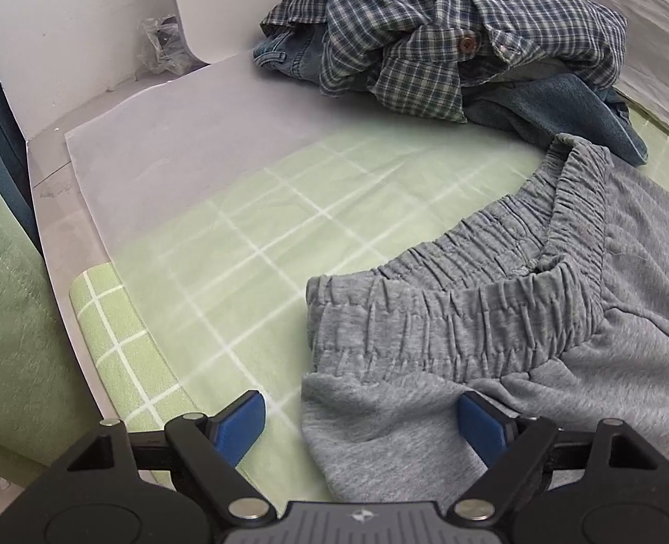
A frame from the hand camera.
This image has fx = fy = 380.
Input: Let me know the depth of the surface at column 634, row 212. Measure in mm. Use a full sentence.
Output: The z-distance from the camera to the surface at column 634, row 212 is 221 millimeters.
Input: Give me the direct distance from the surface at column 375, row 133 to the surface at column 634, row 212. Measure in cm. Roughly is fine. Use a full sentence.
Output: The 3D distance between the surface at column 375, row 133 and the surface at column 634, row 212 comes to 21 centimeters.
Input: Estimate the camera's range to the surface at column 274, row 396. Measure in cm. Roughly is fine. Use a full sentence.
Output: From where the picture was taken, the surface at column 274, row 396 is about 16 centimeters away.
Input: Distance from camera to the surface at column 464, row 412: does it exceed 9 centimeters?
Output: Yep
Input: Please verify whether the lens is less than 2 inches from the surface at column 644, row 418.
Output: Nope
